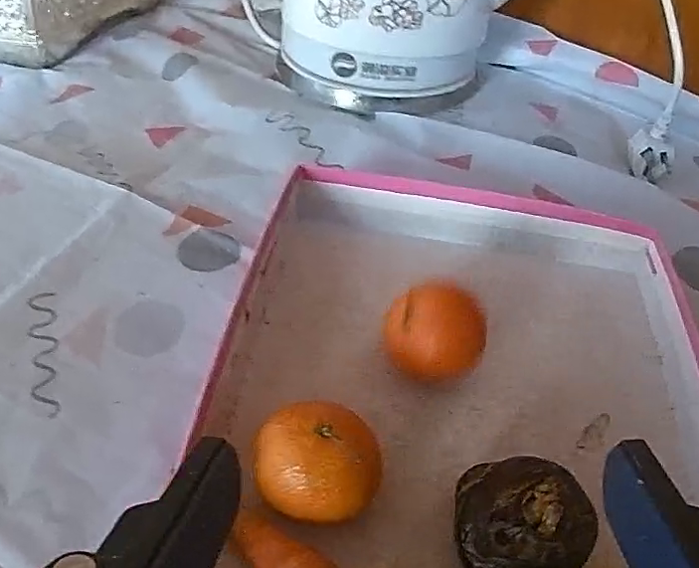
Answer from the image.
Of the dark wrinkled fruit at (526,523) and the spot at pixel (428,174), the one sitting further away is the spot at pixel (428,174).
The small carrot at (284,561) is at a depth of 161 mm.
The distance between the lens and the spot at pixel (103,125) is 363 mm.
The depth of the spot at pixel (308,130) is 348 mm.
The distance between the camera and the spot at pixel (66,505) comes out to 184 mm.
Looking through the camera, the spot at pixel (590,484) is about 206 mm away.
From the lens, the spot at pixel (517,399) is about 232 mm away.
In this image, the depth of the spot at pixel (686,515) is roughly 83 mm.
